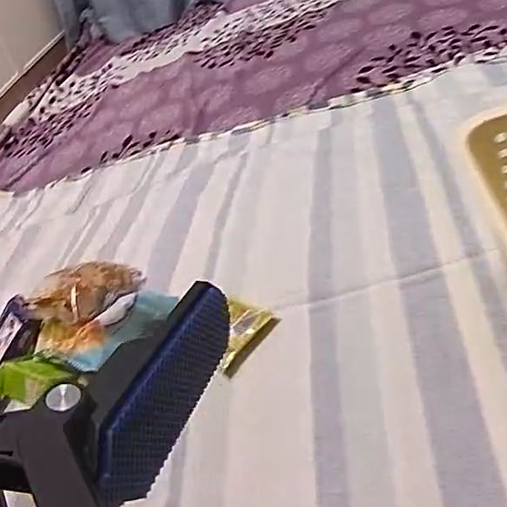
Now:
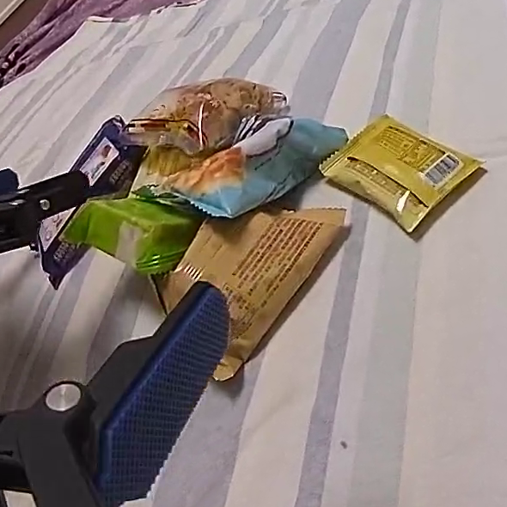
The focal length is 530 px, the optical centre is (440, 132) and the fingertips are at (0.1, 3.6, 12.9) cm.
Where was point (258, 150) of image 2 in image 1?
[112, 321]
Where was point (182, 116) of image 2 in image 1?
[61, 295]
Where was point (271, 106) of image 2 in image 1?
[130, 280]
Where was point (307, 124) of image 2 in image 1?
[148, 296]
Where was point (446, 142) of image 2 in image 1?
[250, 300]
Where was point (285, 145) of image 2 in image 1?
[133, 314]
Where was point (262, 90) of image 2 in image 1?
[121, 268]
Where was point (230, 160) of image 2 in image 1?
[93, 329]
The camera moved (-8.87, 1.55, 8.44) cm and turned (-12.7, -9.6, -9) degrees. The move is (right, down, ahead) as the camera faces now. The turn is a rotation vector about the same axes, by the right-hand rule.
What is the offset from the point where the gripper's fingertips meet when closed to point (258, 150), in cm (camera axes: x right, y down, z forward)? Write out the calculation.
Match in image 1: (112, 321)
Lens distortion: too large to triangulate
Depth by eye ~ 26.1 cm
Right of the camera ~ -9.4 cm
Down from the camera ~ 0.9 cm
From the fingertips = (right, down, depth) - fingertips = (-9.4, 0.9, 26.1) - (0.1, 3.6, 12.9) = (-9.5, -2.7, 13.2) cm
Between the fingers? no
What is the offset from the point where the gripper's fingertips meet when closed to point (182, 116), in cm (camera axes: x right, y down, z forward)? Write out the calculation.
Match in image 1: (61, 295)
Lens distortion: too large to triangulate
Depth by eye ~ 29.2 cm
Right of the camera ~ -15.5 cm
Down from the camera ~ -1.0 cm
From the fingertips = (right, down, depth) - fingertips = (-15.5, -1.0, 29.2) - (0.1, 3.6, 12.9) = (-15.6, -4.6, 16.3) cm
Between the fingers? no
